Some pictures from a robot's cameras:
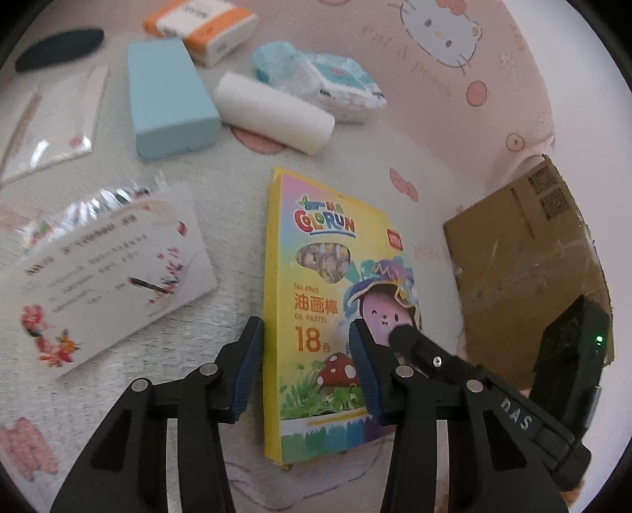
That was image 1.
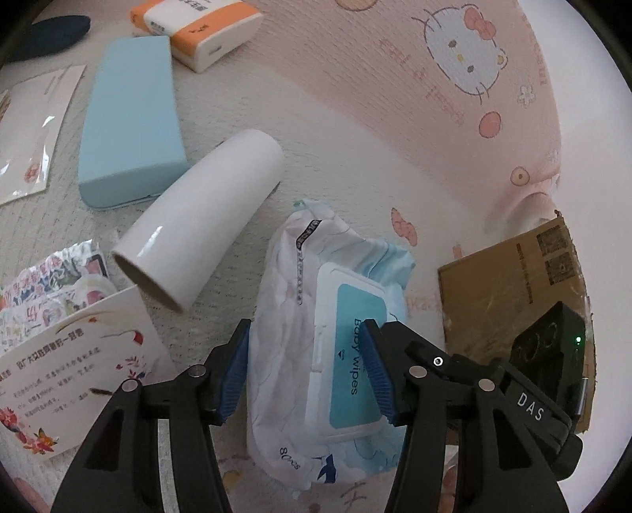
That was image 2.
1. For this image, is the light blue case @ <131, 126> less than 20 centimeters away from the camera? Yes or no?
Yes.
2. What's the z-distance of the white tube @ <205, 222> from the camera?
It's about 8.9 centimeters away.
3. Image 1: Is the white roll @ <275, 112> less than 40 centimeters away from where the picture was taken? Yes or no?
Yes.
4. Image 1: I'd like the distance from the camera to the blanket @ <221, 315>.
11.7 centimeters, roughly.
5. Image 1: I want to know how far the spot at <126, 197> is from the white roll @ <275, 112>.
About 12.2 centimeters.
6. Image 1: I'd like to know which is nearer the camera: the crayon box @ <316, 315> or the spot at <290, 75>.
The crayon box @ <316, 315> sits closer.
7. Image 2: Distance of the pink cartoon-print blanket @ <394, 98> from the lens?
Maybe 27.5 centimeters.
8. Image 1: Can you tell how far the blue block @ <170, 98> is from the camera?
It's 11.4 centimeters away.
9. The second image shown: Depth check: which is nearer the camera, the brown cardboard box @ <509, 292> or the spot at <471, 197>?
The nearer one is the brown cardboard box @ <509, 292>.
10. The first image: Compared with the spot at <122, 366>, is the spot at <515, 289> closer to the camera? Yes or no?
No.
